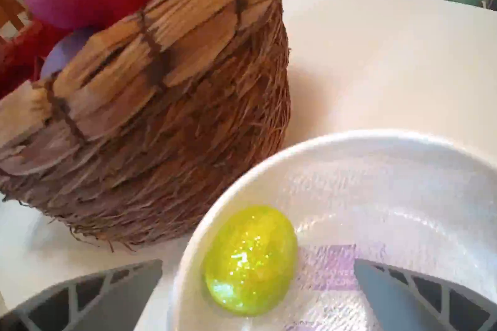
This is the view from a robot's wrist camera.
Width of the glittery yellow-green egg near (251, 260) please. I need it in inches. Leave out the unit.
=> 1.4
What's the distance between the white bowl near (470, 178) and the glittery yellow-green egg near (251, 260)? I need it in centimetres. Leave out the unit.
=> 8.9
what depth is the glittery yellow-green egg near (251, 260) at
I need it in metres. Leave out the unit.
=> 0.110
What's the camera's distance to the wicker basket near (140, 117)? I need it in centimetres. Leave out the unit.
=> 11.7
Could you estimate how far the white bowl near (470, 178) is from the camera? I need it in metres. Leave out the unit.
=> 0.109
